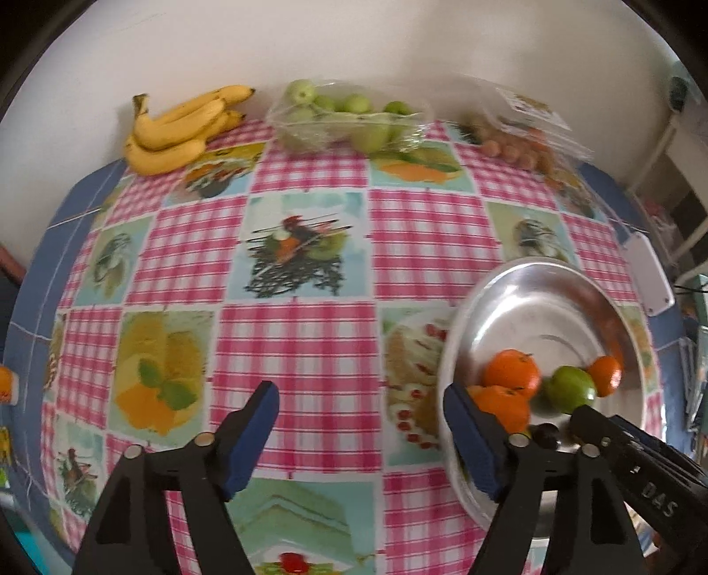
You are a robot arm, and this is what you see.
**Say the depth of pixel column 427, row 395. Measure in centimetres. Digits only.**
18.1

**Tell me the distance from the viewpoint to pixel column 520, row 429. Measure in centimetres. Digits only.**
12.3

**Measure how far pixel column 300, row 164 and pixel column 190, row 424 are from each other. Measure in centimetres. Digits only.**
28.1

**Judging by depth only, is pixel column 151, row 330 nearer to the viewer than pixel column 365, row 148? (yes/no)**
yes

